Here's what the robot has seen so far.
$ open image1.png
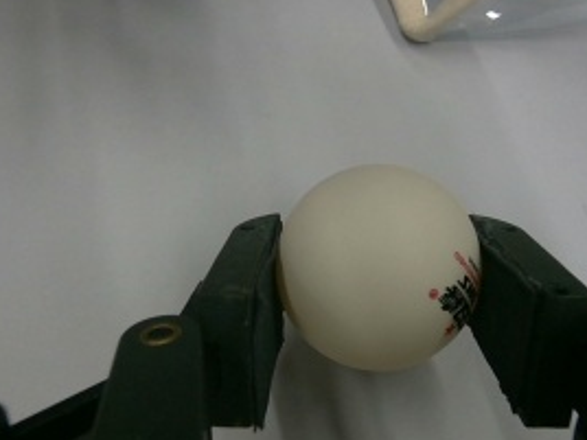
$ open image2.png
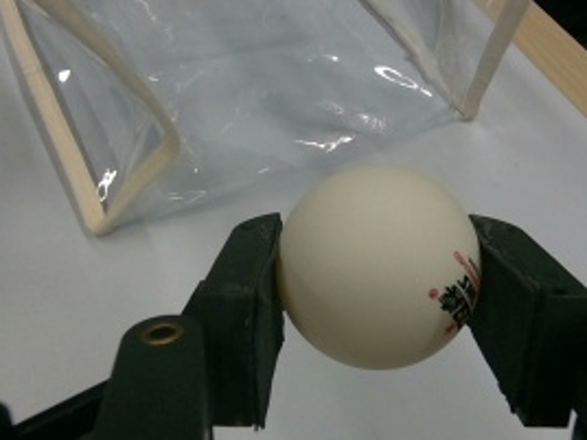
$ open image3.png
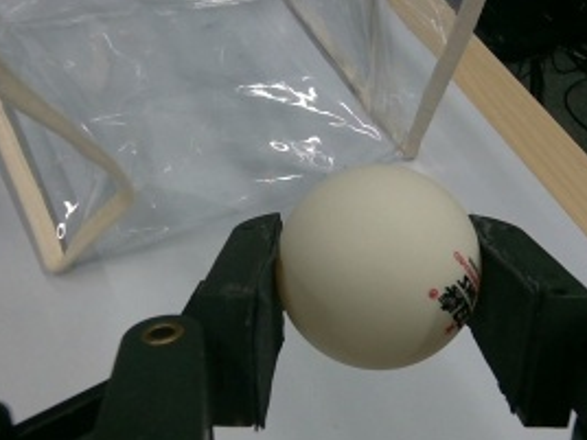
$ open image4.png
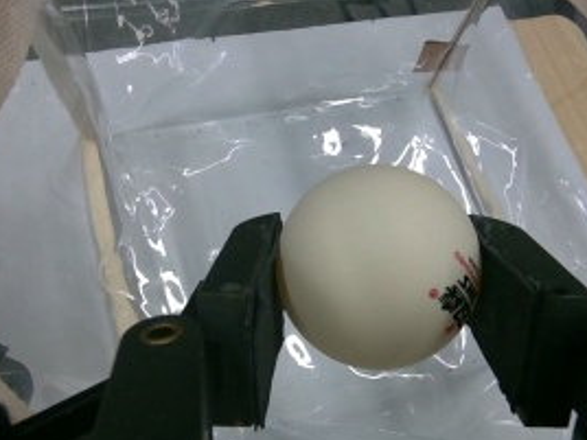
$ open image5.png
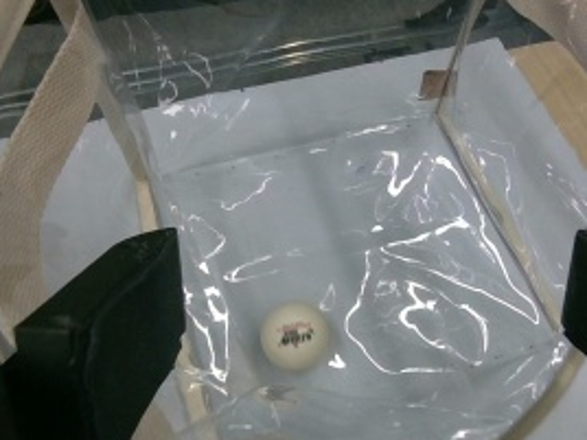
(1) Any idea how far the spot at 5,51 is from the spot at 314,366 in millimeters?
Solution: approx 225 mm
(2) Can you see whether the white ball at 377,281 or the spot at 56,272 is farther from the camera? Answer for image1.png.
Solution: The spot at 56,272 lies farther out.
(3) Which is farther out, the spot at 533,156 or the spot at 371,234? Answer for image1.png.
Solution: The more distant is the spot at 533,156.
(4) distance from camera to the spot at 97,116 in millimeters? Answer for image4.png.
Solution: Depth: 293 mm.
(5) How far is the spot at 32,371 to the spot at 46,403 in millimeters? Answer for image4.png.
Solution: It comes to 19 mm.
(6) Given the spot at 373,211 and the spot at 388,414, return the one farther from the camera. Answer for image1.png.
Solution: The spot at 388,414, I'd say.
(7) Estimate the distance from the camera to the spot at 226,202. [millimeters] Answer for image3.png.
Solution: The camera is 300 mm from the spot at 226,202.
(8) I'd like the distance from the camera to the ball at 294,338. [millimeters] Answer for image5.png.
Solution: About 300 mm.
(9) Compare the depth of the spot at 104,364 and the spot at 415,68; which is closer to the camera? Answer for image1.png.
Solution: Pretty sure it's the spot at 104,364.
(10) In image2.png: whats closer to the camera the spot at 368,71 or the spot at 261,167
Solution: It's the spot at 261,167.
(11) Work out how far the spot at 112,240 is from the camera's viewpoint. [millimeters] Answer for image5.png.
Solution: 336 mm from the camera.
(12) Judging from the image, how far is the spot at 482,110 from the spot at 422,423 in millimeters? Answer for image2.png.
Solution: About 215 mm, straight-line.
